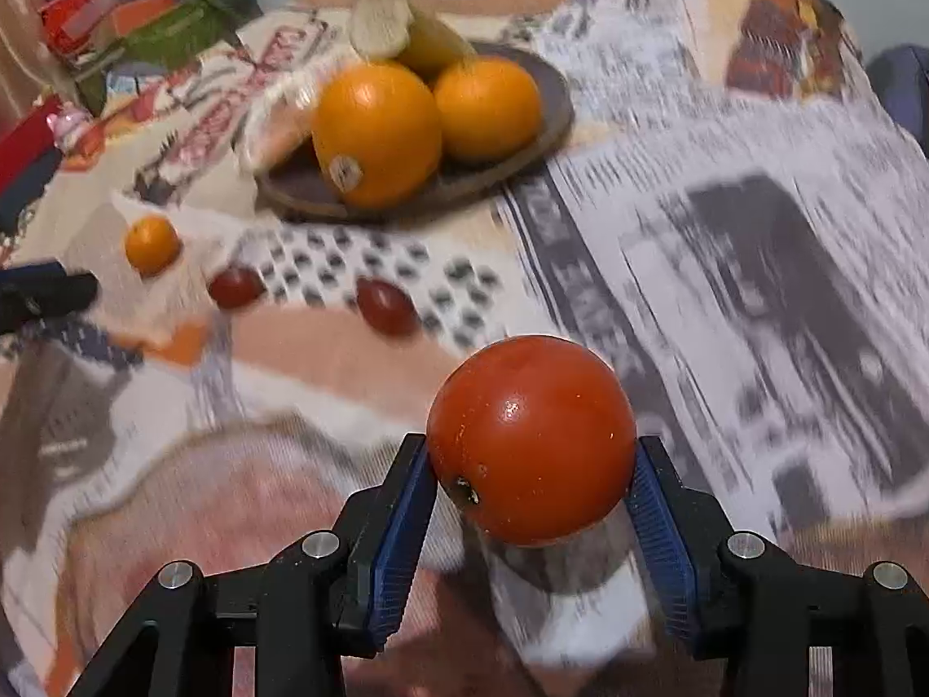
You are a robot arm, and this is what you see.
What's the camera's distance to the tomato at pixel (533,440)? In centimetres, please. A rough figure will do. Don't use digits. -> Nine centimetres.
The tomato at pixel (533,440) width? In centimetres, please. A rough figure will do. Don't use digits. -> Four centimetres.
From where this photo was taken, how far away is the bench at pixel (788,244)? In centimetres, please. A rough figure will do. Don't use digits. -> Twenty-one centimetres.
